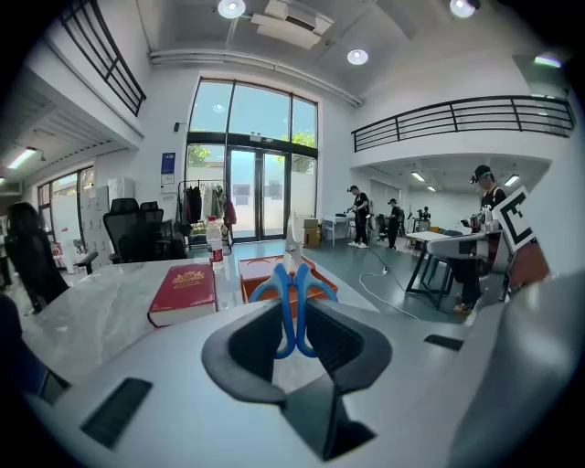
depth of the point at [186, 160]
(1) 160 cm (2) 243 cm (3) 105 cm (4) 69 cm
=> (2)
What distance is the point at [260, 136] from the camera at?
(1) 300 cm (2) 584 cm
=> (1)
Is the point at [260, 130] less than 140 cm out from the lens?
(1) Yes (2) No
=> (2)
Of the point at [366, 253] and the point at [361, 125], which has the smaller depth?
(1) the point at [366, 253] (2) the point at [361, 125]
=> (1)
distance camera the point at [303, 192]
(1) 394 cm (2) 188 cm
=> (1)
